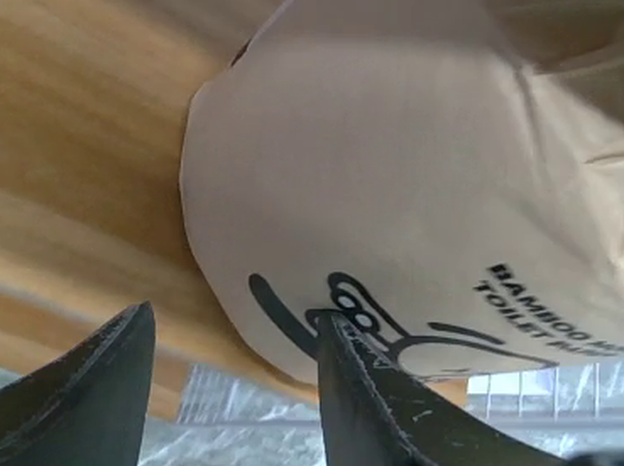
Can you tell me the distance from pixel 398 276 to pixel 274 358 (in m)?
0.062

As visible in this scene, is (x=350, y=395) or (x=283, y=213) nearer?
(x=350, y=395)

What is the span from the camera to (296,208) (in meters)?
0.144

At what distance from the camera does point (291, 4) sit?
0.475 ft

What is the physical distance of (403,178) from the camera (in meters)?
0.121

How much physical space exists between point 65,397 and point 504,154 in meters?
0.075

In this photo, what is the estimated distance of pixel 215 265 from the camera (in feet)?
0.581

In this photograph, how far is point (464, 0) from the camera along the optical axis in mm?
106

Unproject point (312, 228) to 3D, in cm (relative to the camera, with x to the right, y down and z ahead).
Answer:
(0.0, -0.1, 14.3)

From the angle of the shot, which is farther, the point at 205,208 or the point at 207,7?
the point at 207,7

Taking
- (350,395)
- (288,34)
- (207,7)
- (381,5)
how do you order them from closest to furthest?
(350,395)
(381,5)
(288,34)
(207,7)

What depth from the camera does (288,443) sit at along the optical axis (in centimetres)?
47.6

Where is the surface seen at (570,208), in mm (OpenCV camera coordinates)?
(39, -4, 103)

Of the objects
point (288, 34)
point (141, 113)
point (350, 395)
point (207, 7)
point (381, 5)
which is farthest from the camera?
point (207, 7)

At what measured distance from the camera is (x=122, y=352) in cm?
11.6

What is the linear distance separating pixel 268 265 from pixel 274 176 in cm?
2.4

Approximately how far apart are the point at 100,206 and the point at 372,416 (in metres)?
0.112

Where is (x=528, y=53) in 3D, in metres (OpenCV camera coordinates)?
(0.032, -0.026, 0.100)

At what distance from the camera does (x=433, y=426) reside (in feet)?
0.276

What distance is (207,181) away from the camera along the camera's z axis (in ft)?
0.555

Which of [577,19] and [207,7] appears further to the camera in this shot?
[207,7]

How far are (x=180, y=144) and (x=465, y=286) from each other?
0.100 m

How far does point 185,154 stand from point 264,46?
46 millimetres
